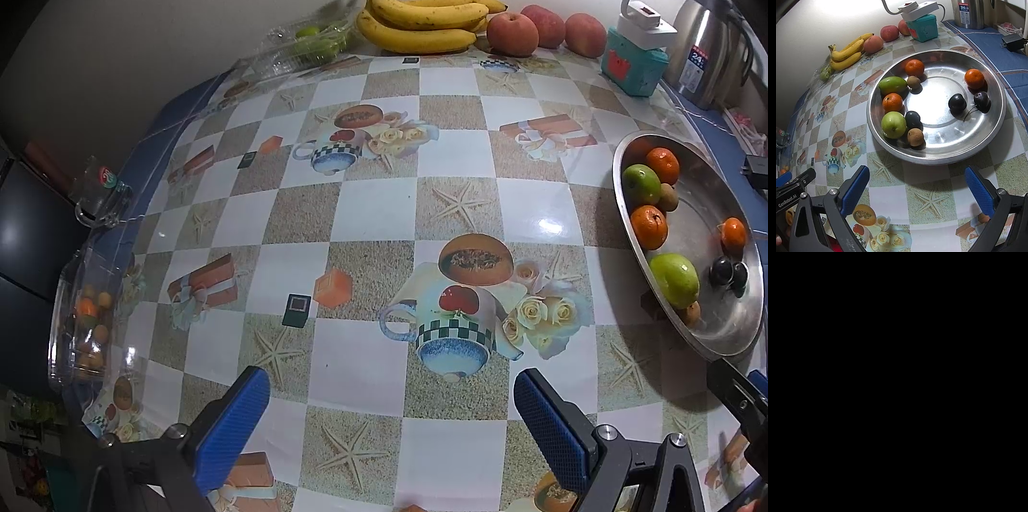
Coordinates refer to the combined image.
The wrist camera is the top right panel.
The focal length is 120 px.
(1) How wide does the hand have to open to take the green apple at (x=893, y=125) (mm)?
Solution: 36 mm.
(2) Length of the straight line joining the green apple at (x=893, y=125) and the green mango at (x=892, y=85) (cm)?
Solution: 9.1 cm.
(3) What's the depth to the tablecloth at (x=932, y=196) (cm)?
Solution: 15.0 cm.
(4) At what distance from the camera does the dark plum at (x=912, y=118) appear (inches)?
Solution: 7.2 in.
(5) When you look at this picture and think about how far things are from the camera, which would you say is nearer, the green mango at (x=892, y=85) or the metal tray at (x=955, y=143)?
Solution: The metal tray.
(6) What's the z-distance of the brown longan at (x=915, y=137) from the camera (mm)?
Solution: 167 mm.
